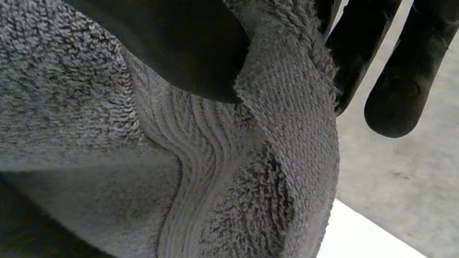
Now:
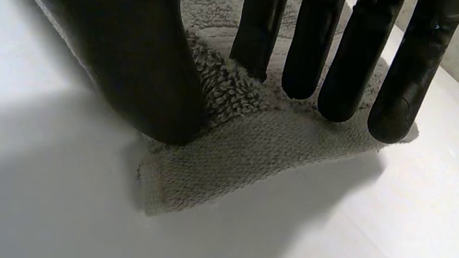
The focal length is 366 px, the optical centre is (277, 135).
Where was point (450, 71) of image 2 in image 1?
[335, 196]
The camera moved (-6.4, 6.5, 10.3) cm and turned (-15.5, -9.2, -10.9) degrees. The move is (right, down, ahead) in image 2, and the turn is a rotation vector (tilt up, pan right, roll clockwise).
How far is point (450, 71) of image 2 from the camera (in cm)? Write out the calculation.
In image 1: (335, 196)
Lens distortion: small
Without the rotation = (335, 196) rotated by (15.5, 9.2, 10.9) degrees = (393, 113)
Disparity in x = 393 - 450 = -57 px
Pixels from centre = 393 - 277 = 116 px
Depth = (focal length × move right - pixels from centre × move ahead) / disparity = (366 × (-6.4) - 116 × 10.3) / (-57) = (-2342.4 - 1194.8) / (-57) = -3537.2 / (-57) = 62.1 cm
